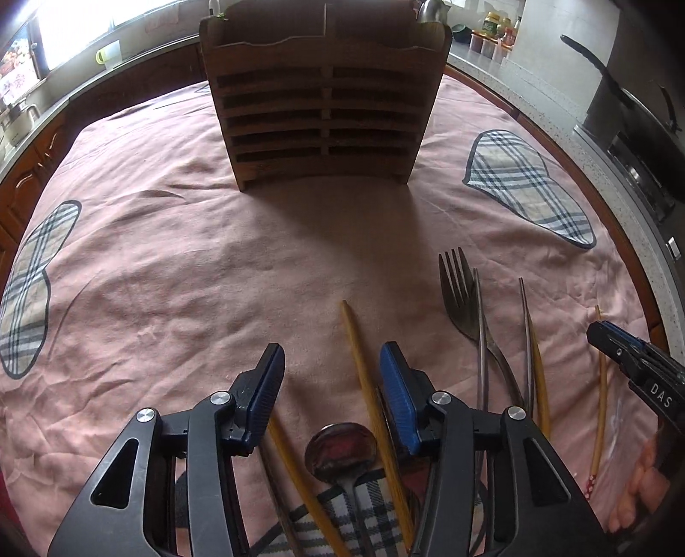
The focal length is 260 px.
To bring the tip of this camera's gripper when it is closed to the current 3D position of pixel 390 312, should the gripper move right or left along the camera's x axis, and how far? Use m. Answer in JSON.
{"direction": "right", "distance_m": 0.034}

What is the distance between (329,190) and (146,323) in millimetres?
157

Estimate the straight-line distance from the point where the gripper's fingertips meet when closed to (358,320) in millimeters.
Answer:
24

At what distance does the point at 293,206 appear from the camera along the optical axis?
181 millimetres

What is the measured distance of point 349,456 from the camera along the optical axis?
100mm

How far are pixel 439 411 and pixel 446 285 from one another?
0.098m

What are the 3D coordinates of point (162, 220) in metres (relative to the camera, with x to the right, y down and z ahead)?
(-0.129, -0.047, 0.171)

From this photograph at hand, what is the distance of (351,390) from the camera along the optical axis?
125 mm

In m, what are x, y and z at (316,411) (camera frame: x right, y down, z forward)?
(-0.007, 0.064, 0.118)

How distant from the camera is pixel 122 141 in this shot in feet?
0.797

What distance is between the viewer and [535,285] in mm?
160

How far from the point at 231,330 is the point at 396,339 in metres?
0.090

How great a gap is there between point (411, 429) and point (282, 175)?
184mm

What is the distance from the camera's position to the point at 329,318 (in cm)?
14.3

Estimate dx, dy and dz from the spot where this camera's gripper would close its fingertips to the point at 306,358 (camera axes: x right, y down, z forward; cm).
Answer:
(-1.2, 0.5, 0.1)

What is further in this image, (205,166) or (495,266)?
(205,166)

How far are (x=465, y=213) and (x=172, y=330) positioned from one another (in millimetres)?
226

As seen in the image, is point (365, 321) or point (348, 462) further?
point (365, 321)

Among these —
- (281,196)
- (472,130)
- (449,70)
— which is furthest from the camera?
(449,70)

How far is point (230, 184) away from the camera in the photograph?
0.636 ft

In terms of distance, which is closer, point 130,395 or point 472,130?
point 130,395

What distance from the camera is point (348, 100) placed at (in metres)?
0.138

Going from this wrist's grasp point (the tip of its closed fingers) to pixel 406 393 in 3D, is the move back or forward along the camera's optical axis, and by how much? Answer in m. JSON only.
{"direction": "back", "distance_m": 0.050}

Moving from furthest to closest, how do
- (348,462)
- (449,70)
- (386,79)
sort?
(449,70)
(386,79)
(348,462)

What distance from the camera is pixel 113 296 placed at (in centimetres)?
13.8

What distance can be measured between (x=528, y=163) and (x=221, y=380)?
1.244ft

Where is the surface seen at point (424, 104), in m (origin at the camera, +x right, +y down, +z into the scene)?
(0.064, -0.119, 0.141)
